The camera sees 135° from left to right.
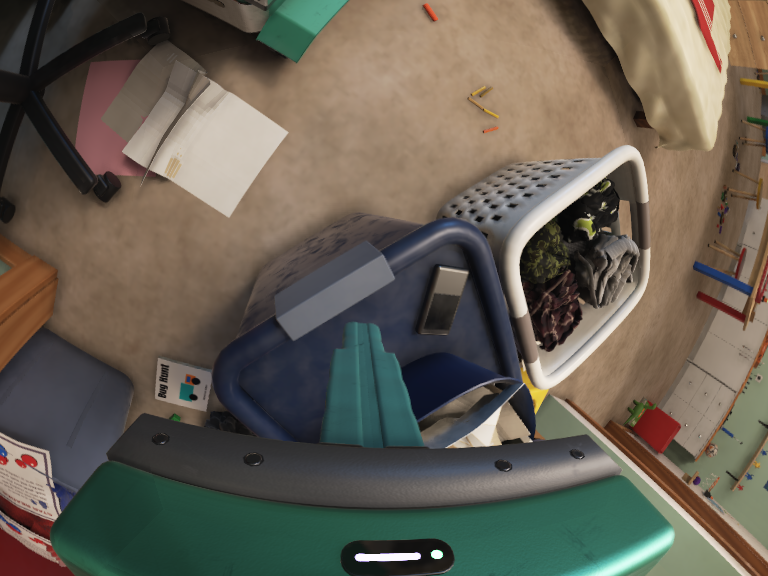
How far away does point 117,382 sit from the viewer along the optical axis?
1.956 feet

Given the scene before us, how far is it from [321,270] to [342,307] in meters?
0.057

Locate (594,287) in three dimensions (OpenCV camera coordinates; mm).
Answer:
(450, -1, 600)

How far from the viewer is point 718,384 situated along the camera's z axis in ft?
6.574

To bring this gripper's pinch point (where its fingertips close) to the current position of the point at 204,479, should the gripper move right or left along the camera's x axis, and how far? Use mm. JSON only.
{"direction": "left", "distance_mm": 21}

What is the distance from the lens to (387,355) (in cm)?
15.6

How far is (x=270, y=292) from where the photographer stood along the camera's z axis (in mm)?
484

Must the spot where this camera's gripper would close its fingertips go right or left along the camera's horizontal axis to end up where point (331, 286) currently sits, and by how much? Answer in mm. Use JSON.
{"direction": "left", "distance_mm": 38}

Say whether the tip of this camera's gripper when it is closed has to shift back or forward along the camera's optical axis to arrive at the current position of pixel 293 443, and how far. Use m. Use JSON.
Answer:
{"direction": "back", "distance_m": 0.135}

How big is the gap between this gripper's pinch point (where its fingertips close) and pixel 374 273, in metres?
0.143

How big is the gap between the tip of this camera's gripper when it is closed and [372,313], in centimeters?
18.8

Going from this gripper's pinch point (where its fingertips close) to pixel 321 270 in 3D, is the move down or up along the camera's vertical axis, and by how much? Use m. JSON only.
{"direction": "up", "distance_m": 0.053}

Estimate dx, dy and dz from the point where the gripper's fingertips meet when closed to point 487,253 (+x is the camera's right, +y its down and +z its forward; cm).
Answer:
(14.4, -7.6, 18.6)

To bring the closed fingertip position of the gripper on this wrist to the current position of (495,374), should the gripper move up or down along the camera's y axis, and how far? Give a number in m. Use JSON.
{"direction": "down", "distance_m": 0.071}

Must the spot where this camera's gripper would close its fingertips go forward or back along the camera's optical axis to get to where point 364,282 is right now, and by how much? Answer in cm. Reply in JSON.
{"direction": "forward", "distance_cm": 13.5}

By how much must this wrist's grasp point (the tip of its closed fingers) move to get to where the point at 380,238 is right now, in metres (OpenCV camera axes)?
(0.010, -0.102, 0.249)

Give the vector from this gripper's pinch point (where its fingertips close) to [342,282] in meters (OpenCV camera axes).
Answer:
(-0.027, -0.039, 0.126)

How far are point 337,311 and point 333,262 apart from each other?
6.4 centimetres

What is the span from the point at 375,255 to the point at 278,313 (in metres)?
0.118

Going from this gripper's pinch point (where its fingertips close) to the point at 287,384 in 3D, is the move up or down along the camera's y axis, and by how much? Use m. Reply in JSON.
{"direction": "down", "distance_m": 0.089}
